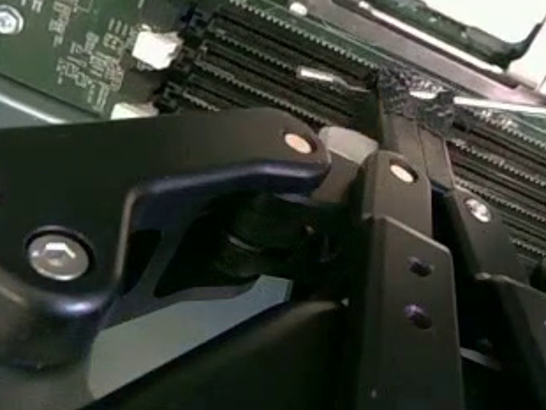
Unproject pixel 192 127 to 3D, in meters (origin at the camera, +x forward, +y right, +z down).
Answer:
(0.103, -0.011, -0.011)

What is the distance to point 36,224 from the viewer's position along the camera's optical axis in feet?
0.25

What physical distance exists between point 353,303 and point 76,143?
39 millimetres

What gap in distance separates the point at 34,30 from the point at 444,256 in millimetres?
134

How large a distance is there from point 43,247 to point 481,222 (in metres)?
0.07

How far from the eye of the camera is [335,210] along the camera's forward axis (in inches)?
4.39

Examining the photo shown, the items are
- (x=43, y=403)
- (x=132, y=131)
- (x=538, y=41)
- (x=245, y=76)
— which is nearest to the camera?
(x=43, y=403)

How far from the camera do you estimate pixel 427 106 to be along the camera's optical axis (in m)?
0.16

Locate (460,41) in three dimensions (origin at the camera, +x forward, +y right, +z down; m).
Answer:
(0.165, 0.046, -0.040)

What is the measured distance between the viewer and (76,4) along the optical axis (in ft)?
0.59

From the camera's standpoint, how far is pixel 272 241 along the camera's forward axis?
110 mm

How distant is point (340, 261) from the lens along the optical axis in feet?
0.35

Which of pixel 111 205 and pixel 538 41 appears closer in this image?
pixel 111 205

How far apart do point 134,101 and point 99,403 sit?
0.12 meters

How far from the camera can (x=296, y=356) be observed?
8.0cm

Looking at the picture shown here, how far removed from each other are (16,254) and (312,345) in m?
0.03

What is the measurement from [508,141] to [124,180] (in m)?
0.12

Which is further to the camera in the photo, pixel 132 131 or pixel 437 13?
pixel 437 13

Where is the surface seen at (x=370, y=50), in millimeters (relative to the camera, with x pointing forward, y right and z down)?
(173, 25, -39)

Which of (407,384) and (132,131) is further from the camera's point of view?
(132,131)

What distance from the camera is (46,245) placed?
0.07m

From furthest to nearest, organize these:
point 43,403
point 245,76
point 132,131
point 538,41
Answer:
1. point 245,76
2. point 538,41
3. point 132,131
4. point 43,403

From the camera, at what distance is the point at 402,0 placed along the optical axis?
0.16 metres
